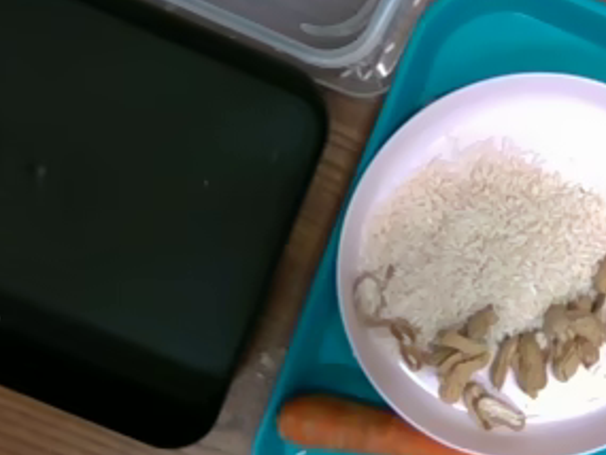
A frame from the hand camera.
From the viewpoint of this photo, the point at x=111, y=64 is 36.0 cm away.
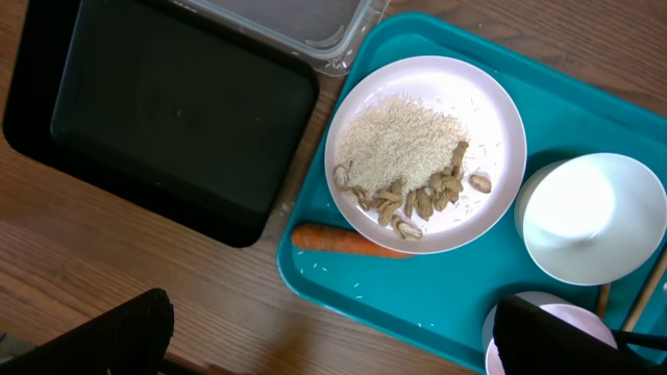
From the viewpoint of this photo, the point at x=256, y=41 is 32.2 cm away.
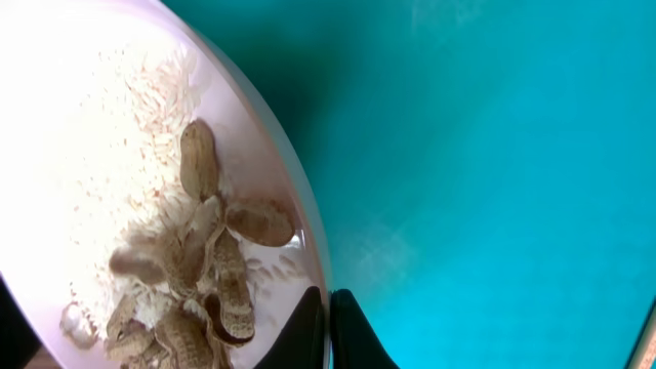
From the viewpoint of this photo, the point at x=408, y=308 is 18.1 cm away.
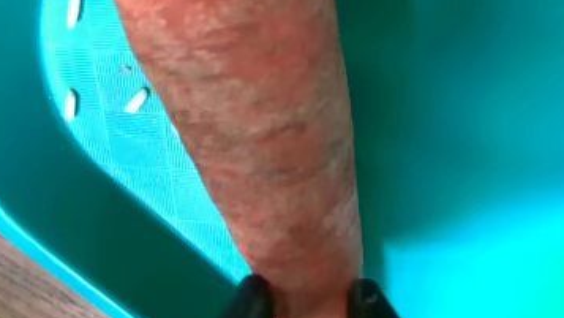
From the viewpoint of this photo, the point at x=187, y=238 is 11.5 cm away.
